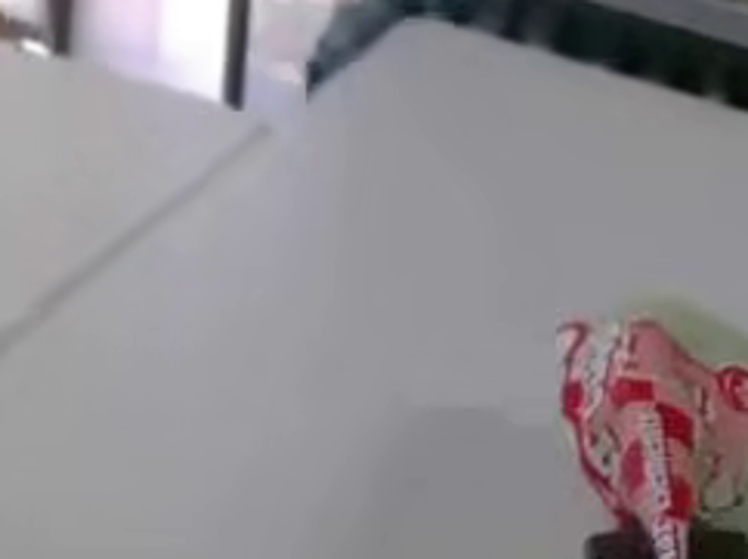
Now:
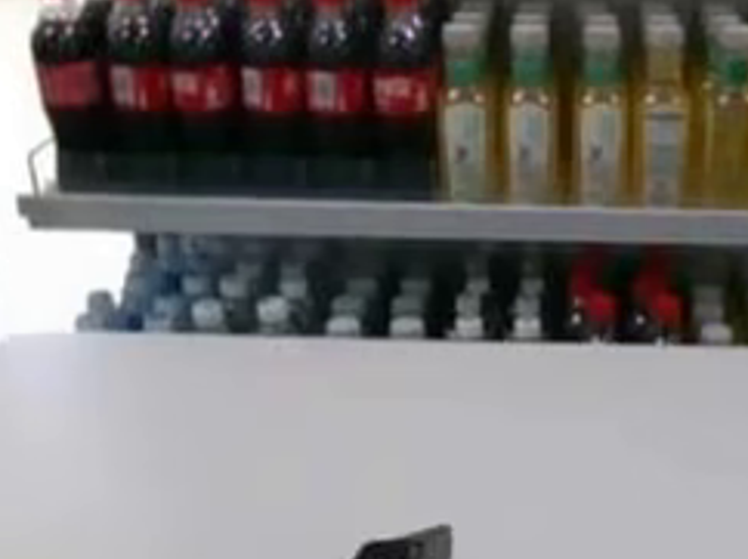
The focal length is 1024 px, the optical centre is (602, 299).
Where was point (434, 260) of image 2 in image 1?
[676, 62]
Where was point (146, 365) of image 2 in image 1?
[558, 85]
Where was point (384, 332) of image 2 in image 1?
hidden
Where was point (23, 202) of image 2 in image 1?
out of view
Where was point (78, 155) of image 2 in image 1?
out of view
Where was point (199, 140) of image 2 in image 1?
out of view
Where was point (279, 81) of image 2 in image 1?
out of view
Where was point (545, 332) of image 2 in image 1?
out of view
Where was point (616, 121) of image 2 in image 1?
out of view
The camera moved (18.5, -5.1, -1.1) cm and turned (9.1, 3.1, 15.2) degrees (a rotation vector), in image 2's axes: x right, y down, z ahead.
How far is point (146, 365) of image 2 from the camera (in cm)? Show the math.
Same point in image 1: (558, 85)
Lens distortion: small
Corrected for the turn = (558, 85) rotated by (-9.1, -3.1, -15.2) degrees = (472, 274)
Parallax in x = 472 - 146 = 326 px
Pixels from centre = 472 - 602 = -130 px
Depth = (focal length * move right - pixels from centre * move ahead) / parallax = (1024 * 18.5 - (-130) * (-1.1)) / 326 = (18944 - 143) / 326 = 18801 / 326 = 57.7 cm
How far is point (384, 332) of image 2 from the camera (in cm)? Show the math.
Same point in image 1: hidden, so can't triangulate
Estimated depth: about 124.8 cm
